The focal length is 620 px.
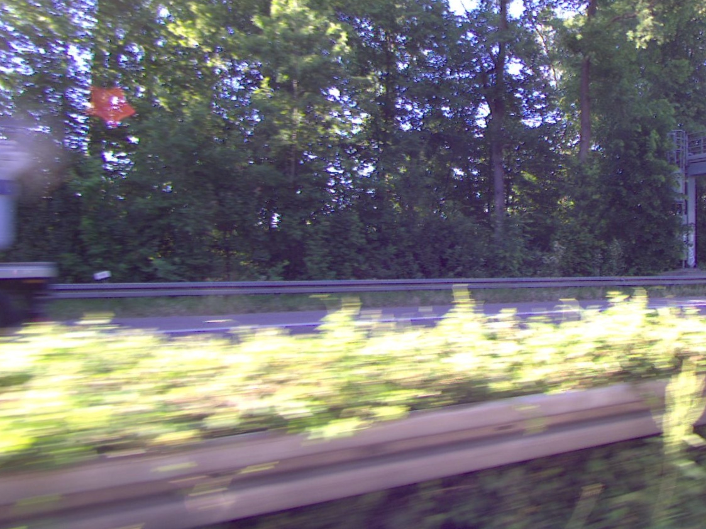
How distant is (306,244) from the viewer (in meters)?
22.7

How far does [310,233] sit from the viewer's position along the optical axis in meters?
19.9

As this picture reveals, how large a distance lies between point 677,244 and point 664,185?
2.61m

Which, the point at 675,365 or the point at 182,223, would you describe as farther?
the point at 182,223

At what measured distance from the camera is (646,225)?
2624 cm

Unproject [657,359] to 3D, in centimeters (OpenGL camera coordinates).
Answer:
(169, -51, -328)

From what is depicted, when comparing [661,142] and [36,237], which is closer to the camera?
[36,237]

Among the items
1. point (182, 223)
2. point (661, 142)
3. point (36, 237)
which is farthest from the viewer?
point (661, 142)

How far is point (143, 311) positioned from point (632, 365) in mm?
8226

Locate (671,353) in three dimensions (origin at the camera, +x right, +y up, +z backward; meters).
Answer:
(1.82, -0.49, -3.36)

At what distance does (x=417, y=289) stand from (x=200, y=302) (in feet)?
20.6

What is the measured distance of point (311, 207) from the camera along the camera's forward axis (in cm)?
1982

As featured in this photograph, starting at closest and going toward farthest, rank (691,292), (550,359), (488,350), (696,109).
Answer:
1. (550,359)
2. (488,350)
3. (691,292)
4. (696,109)

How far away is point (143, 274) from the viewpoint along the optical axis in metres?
10.5

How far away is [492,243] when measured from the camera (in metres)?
23.7

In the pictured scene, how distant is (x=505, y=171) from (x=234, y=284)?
15.1 metres

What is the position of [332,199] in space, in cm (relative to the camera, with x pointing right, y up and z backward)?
(-61, 204, -2031)

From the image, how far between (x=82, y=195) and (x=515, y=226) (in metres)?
20.2

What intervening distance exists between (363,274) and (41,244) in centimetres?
1233

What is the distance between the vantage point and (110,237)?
1053cm

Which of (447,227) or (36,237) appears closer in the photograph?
(36,237)

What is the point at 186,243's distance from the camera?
59.8 ft

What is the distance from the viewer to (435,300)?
1826 centimetres
